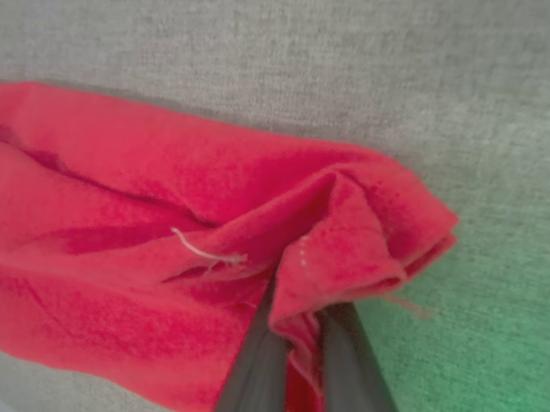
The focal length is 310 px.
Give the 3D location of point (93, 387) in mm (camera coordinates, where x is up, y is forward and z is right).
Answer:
(-88, 155, -88)

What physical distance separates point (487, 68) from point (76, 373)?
0.207 m

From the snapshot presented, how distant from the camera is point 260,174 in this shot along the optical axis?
91 millimetres

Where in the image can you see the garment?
[116,196]

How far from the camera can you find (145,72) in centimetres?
10.4

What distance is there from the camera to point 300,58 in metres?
0.084

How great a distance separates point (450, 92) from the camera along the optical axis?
0.071m

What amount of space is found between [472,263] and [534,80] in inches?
1.76

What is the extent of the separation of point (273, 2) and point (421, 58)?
1.72 inches

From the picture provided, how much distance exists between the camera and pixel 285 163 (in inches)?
3.42

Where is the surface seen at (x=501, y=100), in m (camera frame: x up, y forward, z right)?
(0.024, 0.067, 0.052)

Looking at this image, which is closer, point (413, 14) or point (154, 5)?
point (413, 14)

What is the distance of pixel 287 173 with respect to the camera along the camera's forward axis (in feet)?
0.288

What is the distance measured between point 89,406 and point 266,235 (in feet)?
0.482

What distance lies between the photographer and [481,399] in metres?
0.077

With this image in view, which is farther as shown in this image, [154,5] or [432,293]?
[154,5]

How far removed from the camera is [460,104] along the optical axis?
0.070 m
